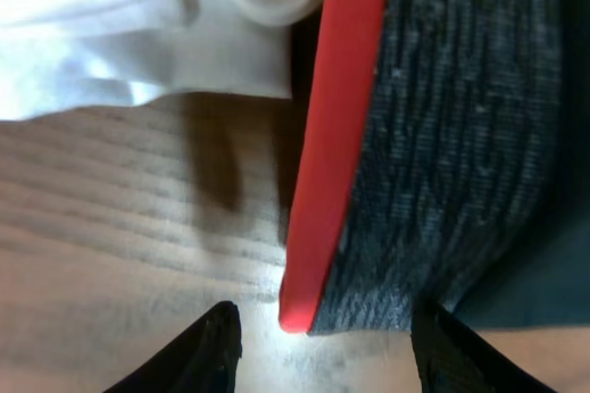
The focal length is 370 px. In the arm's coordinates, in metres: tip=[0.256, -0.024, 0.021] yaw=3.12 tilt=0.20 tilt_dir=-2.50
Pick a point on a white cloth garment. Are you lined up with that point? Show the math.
White cloth garment: at (96, 44)
Going straight down, the gripper lands at: (322, 314)
Offset right in the image ≈ -0.044 m
Offset up in the image ≈ 0.066 m
Image right, in the arm's axes = (cos(yaw), sin(yaw)) = (cos(3.12), sin(3.12)) = (-1.000, 0.022)
Image up, in the arm's axes = (-sin(yaw), cos(yaw)) = (-0.022, -1.000)
Move = offset right × image right + offset up × image up = -0.044 × (-1.000, 0.022) + 0.066 × (-0.022, -1.000) = (0.043, -0.067) m
Goal = tip + move = (0.256, -0.024) + (0.043, -0.067) = (0.299, -0.091) m
Distance to move = √(0.043² + (-0.067)²) = 0.080 m
Lined up (within 0.02 m)? 0.080 ≥ 0.02, so no
